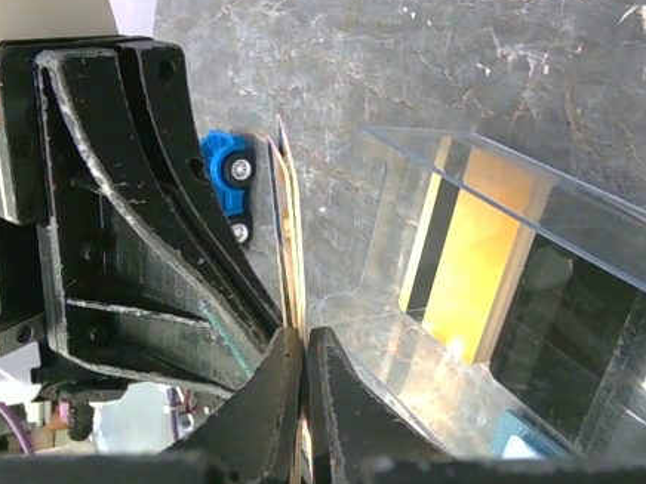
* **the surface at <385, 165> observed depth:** 0.35 m
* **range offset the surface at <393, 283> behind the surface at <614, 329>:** 0.12 m
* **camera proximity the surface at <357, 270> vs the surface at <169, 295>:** The surface at <169, 295>
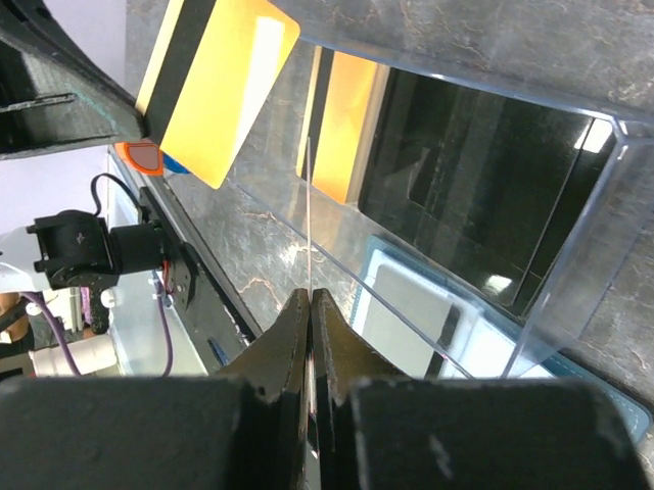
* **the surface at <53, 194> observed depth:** 0.77 m
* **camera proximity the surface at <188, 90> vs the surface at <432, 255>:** The surface at <188, 90>
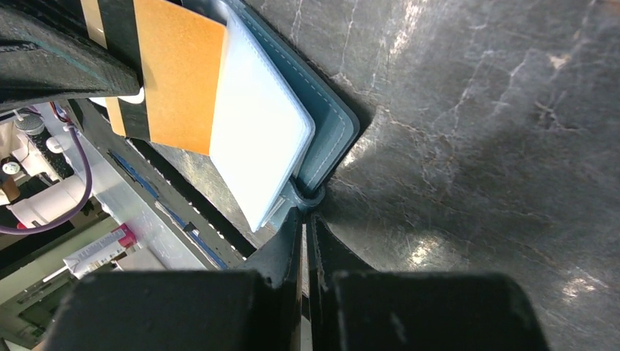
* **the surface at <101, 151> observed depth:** 0.42 m
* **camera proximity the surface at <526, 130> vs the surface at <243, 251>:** The surface at <526, 130>
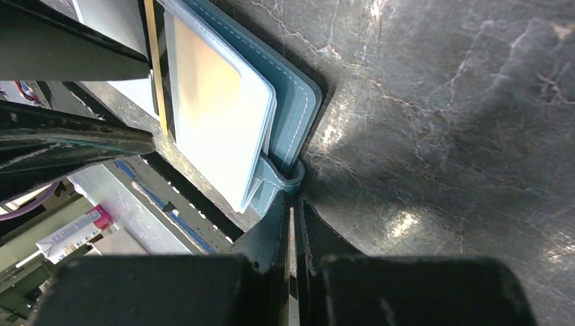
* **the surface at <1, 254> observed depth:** 4.21 m
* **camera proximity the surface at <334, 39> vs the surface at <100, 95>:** The surface at <334, 39>
